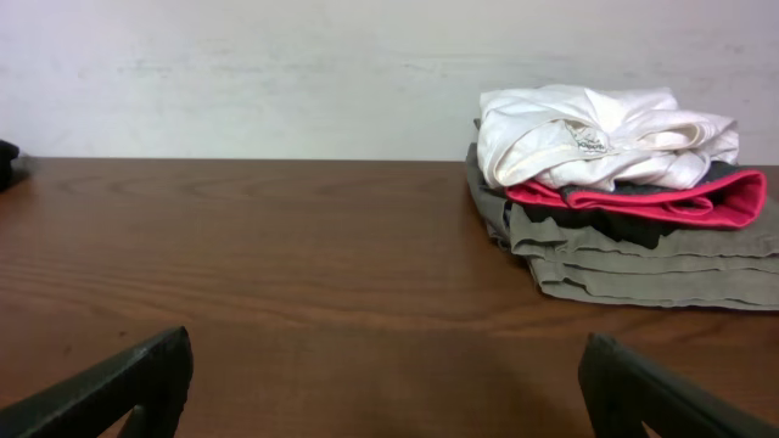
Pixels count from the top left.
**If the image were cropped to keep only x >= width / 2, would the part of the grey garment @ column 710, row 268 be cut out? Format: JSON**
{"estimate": "no"}

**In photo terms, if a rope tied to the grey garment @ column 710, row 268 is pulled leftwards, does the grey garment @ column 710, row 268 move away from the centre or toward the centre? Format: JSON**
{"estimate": "toward the centre"}

